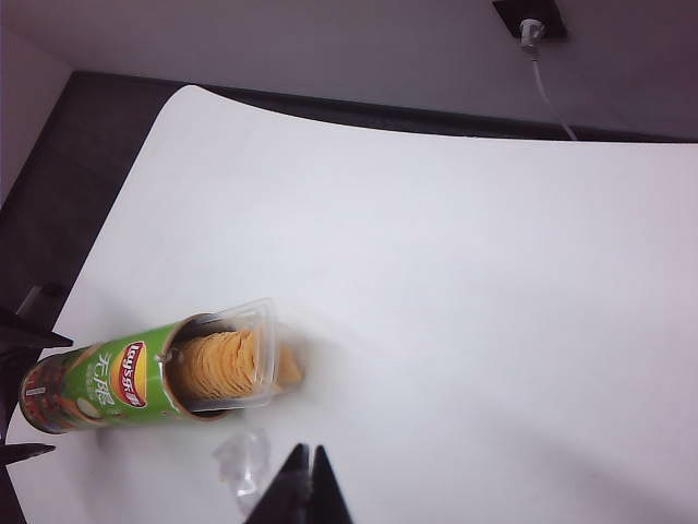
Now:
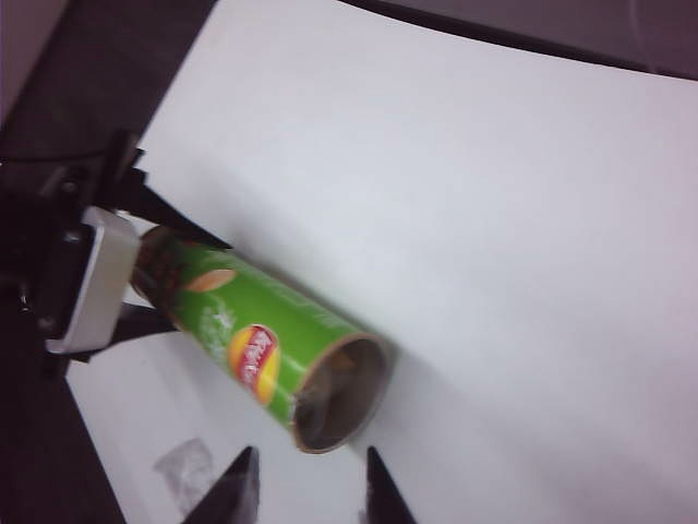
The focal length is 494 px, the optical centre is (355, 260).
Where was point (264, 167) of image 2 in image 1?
[199, 257]
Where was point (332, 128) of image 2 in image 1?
[256, 214]
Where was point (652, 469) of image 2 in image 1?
[553, 495]
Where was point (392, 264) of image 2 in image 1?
[314, 332]
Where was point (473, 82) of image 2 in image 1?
[369, 160]
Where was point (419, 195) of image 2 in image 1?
[332, 265]
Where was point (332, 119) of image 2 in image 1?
[255, 206]
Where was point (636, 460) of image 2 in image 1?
[537, 488]
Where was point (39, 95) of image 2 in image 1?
[13, 218]
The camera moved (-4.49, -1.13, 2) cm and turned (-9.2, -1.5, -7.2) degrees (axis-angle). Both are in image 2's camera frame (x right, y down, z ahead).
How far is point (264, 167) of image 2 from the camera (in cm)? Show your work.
Same point in image 1: (199, 257)
Lens distortion: small
Without the rotation = (199, 257) rotated by (9.2, 1.5, 7.2) degrees = (217, 158)
Shift in x = 217 - 264 = -47 px
Pixels from centre = 217 - 355 = -138 px
Depth = (focal length · move right - pixels from centre · move ahead) / shift = (494 · (-4.49) - (-138) · 2) / (-47) = (-2218.06 - (-276)) / (-47) = -1942.06 / (-47) = 41.3 cm
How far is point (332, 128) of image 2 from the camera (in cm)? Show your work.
Same point in image 1: (256, 214)
Lens distortion: small
Without the rotation = (256, 214) rotated by (9.2, 1.5, 7.2) degrees = (278, 121)
Shift in x = 278 - 332 = -54 px
Pixels from centre = 278 - 355 = -77 px
Depth = (focal length · move right - pixels from centre · move ahead) / shift = (494 · (-4.49) - (-77) · 2) / (-54) = (-2218.06 - (-154)) / (-54) = -2064.06 / (-54) = 38.2 cm
